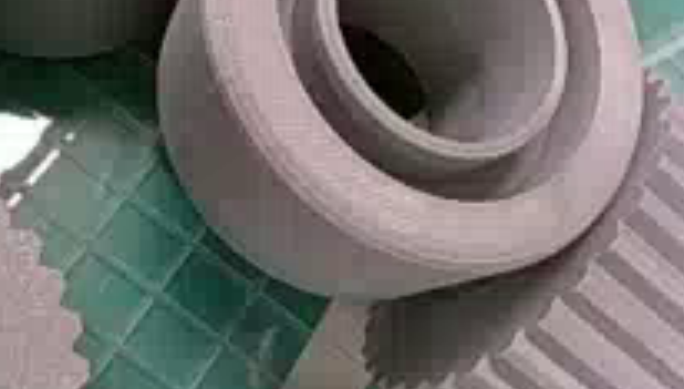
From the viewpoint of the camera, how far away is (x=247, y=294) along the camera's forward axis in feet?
0.720

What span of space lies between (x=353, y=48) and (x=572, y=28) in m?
0.061

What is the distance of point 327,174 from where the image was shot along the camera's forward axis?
0.413ft

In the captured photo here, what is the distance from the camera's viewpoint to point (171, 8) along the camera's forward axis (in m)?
0.204

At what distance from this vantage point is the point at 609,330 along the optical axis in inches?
5.91

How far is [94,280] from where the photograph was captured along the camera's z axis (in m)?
0.202

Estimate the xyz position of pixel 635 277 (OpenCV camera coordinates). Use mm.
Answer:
(58, 17, 149)

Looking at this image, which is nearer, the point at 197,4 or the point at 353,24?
the point at 197,4

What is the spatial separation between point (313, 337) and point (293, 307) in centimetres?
1.1

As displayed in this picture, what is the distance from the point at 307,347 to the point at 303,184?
4.32 inches

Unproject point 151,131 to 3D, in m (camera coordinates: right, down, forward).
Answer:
(-0.060, -0.020, 0.220)

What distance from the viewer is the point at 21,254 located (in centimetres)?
15.0

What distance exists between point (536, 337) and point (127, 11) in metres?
0.132

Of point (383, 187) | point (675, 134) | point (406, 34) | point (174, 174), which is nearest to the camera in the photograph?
point (383, 187)

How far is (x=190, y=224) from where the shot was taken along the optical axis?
0.715ft

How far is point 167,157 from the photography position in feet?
0.721

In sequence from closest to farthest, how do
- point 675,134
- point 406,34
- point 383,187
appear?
1. point 383,187
2. point 675,134
3. point 406,34

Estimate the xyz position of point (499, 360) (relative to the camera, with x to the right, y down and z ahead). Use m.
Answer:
(0.032, 0.035, 0.152)

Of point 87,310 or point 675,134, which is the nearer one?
point 675,134

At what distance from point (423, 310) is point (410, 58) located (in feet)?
0.223

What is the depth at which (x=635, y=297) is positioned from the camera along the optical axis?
15.1cm

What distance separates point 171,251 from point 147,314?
20 millimetres

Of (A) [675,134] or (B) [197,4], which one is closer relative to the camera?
(B) [197,4]
